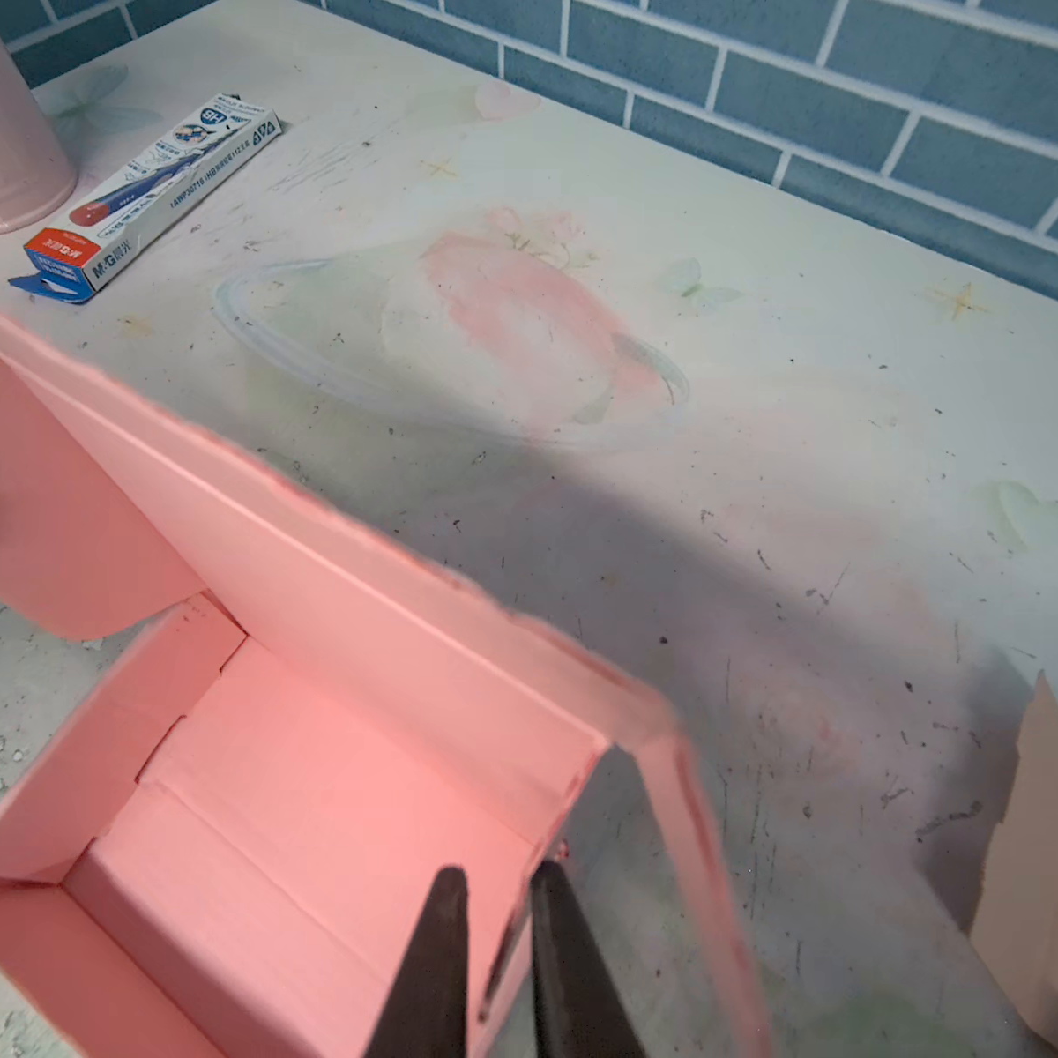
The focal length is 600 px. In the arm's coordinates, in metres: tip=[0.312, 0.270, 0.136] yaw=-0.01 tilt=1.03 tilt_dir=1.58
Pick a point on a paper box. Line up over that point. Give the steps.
Paper box: pixel (344, 729)
Spot straight below the gripper: (497, 926)
Gap right in the image ≈ -0.056 m
Gap up in the image ≈ 0.059 m
Image right, in the arm's axes = (cos(yaw), sin(yaw)) = (cos(-0.01), sin(-0.01)) = (1.000, -0.010)
Image up, in the arm's axes = (-sin(yaw), cos(yaw)) = (0.010, 1.000)
Move = gap right × image right + gap up × image up = -0.056 × (1.000, -0.010) + 0.059 × (0.010, 1.000) = (-0.055, 0.060) m
Target = tip + move = (0.312, 0.270) + (-0.055, 0.060) = (0.257, 0.330) m
Distance to move = √((-0.055)² + 0.060²) = 0.081 m
Lined up before moving (within 0.02 m)? 0.081 ≥ 0.02, so no
